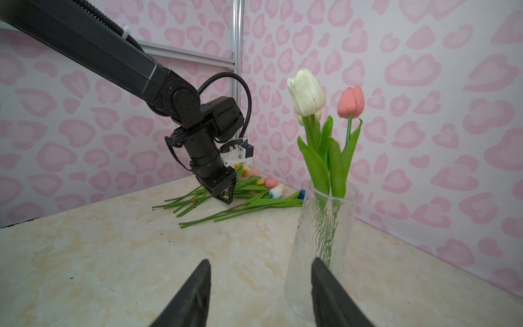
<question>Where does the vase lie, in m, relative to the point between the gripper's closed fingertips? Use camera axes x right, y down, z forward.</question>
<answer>(0.084, 0.005, 0.130)</answer>
